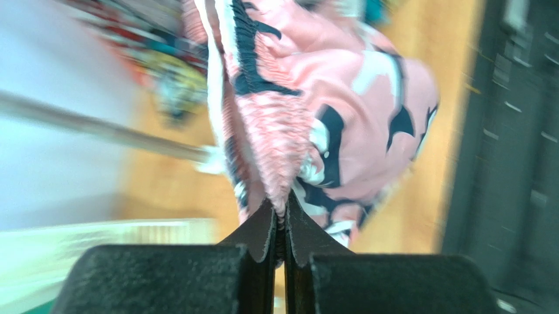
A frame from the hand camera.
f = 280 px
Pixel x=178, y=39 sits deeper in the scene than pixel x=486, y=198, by 5.4 inches.
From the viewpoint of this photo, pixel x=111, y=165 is 26.8 inches away.
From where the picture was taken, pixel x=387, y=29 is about 19.0 inches away.
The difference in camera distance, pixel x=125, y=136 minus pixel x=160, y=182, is -11.9 inches.
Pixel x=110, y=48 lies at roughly 25.0 inches from the camera.
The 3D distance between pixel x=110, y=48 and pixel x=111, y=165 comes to 10.7 inches.
